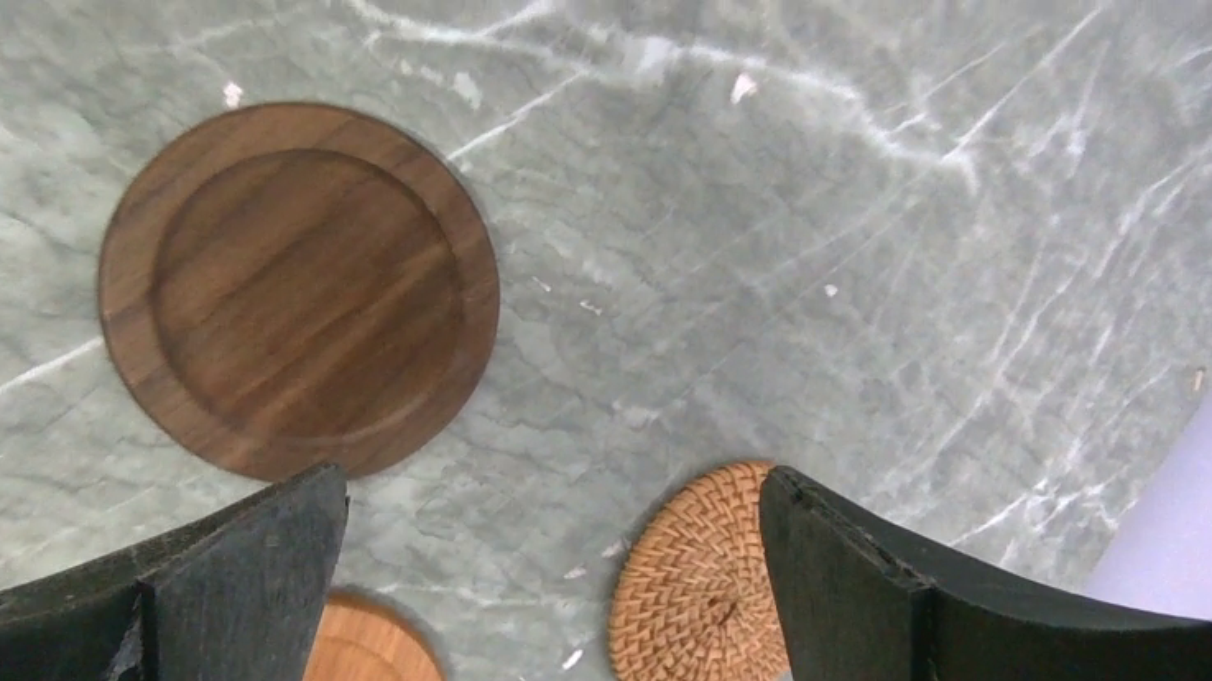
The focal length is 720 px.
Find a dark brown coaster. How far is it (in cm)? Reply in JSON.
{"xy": [301, 272], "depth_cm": 16.6}
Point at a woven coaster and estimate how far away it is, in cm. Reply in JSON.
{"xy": [698, 653], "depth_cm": 25.2}
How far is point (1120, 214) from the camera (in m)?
0.317
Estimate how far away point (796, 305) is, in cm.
24.3
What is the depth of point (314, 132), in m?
0.159
